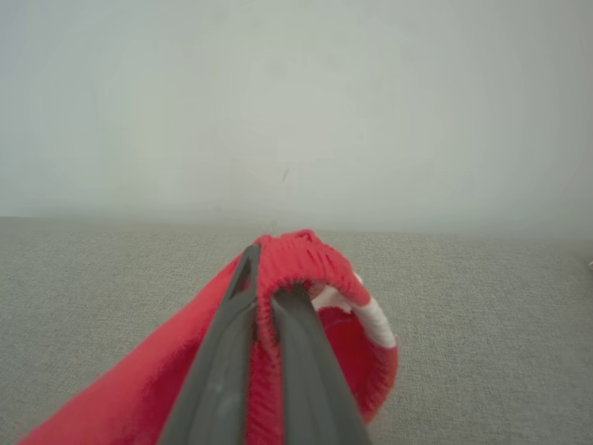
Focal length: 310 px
whats closer to the camera the spot at pixel (124, 280) or the spot at pixel (388, 201) -> the spot at pixel (124, 280)
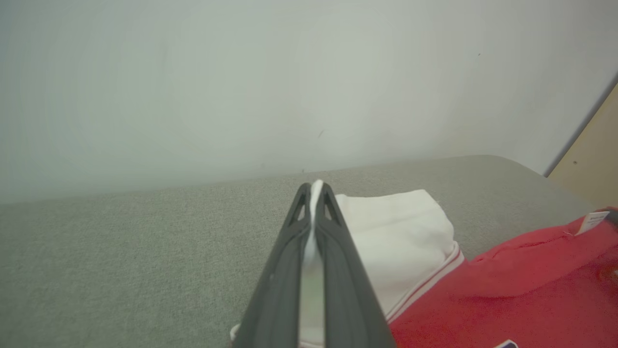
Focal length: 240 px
whats closer to the camera the spot at pixel (204, 329) or the spot at pixel (341, 90) -> the spot at pixel (204, 329)
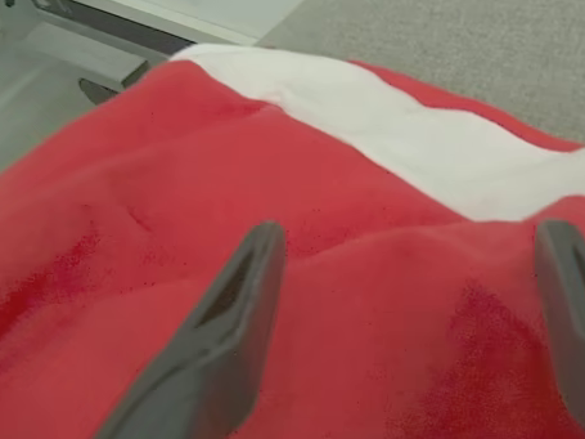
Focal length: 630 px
whats closer to the camera the spot at pixel (460, 191) or the spot at pixel (462, 354) -> the spot at pixel (462, 354)
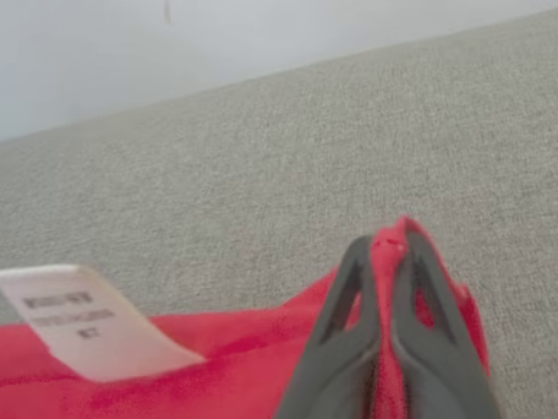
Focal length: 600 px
whats closer to the camera the spot at pixel (545, 88) or the spot at pixel (530, 41) -> the spot at pixel (545, 88)
